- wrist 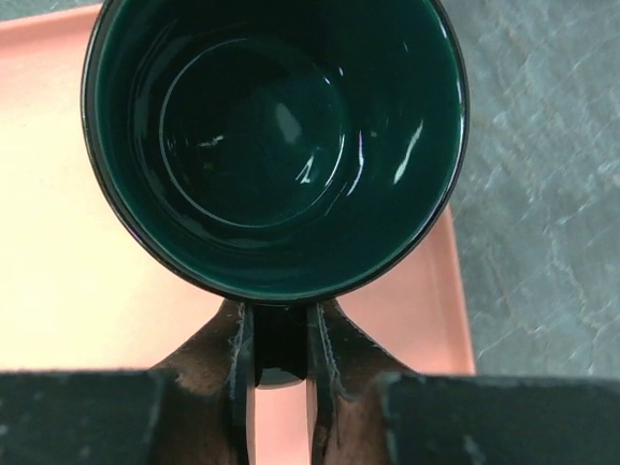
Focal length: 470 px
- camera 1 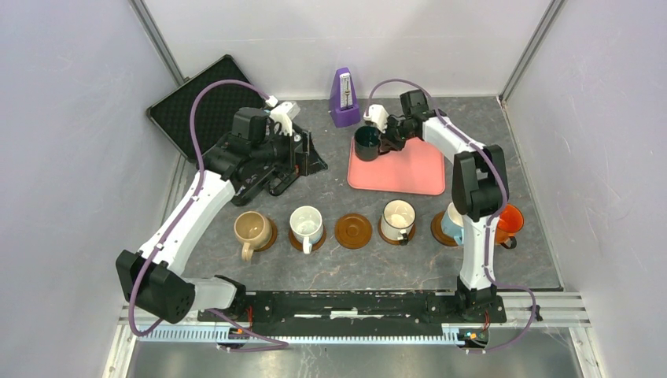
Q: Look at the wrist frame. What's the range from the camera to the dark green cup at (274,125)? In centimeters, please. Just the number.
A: 15.7
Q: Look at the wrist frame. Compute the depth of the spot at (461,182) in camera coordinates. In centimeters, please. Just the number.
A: 21.3
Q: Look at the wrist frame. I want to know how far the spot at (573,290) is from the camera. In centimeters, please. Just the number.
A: 23.5
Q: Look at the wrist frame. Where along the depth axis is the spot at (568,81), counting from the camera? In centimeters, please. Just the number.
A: 21.6
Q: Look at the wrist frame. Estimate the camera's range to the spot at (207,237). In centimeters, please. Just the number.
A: 14.0
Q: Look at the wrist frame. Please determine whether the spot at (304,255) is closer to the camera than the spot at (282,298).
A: no
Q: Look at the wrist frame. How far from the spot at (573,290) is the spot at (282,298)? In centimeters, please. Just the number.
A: 19.1
